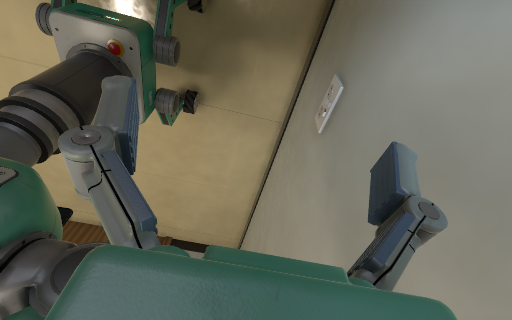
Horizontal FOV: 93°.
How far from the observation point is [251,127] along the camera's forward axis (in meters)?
1.304

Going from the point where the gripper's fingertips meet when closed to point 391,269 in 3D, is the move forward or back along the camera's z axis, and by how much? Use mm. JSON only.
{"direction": "back", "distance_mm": 57}

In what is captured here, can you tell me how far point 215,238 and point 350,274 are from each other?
2.115 meters

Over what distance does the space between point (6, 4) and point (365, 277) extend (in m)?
1.537

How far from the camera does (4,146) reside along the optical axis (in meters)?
0.434

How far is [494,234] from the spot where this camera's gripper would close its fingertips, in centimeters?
23.8

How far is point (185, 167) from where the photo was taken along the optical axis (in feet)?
5.023

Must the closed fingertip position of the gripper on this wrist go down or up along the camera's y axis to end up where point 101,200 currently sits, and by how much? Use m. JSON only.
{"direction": "down", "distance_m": 0.027}

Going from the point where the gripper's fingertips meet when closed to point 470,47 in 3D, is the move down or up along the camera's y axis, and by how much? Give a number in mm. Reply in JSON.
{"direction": "up", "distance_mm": 113}

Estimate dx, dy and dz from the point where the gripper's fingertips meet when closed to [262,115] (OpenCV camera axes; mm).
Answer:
(28, -213, 1126)

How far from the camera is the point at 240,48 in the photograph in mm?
1042

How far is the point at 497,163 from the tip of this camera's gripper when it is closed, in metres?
0.239

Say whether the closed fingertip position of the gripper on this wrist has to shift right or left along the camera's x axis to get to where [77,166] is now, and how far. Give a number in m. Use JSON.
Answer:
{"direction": "left", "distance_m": 0.060}

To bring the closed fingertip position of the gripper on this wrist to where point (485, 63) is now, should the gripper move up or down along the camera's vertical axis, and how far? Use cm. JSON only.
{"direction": "up", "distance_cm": 8.6}

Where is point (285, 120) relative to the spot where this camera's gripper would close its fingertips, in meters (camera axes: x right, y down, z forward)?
(0.142, -0.181, 1.089)

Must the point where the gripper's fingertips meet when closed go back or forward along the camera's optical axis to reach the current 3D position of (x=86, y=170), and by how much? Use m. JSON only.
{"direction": "back", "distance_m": 0.049}

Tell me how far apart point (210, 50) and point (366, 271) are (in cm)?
113.0

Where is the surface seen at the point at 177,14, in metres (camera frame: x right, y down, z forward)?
(-0.314, -0.581, 0.972)

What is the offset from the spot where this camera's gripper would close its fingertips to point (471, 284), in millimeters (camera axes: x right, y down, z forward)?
(193, 131, 98)

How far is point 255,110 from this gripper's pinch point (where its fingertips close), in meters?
1.134
